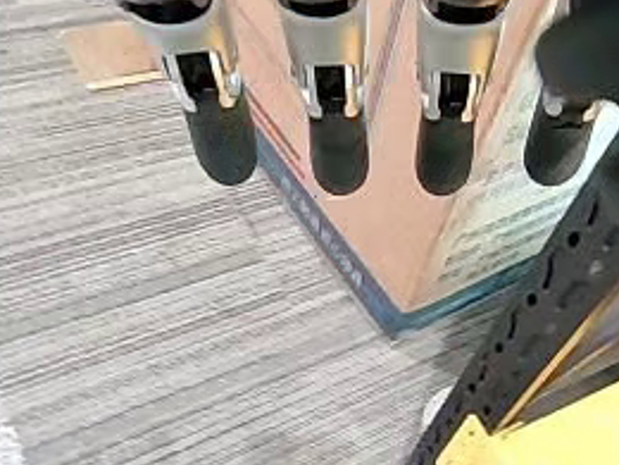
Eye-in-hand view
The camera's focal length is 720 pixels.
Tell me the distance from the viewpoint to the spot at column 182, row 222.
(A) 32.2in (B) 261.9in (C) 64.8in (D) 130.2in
A

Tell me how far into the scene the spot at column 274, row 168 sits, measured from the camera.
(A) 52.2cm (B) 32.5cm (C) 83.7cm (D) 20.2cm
C

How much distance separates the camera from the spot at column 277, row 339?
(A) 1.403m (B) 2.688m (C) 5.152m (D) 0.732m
D

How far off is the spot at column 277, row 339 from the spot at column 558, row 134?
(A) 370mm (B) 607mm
B

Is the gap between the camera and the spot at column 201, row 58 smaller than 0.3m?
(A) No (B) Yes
B

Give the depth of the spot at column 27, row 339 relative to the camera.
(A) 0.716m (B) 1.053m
A

